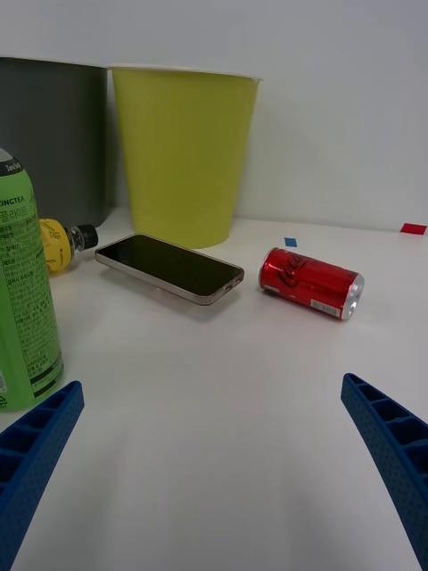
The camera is 20.8cm above the table.
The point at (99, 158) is 10.8cm above the table.
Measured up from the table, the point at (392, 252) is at 0.0cm.
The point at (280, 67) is 24.8cm above the table.
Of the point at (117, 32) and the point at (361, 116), the point at (117, 32) is higher.
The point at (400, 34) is 30.0cm above the table.
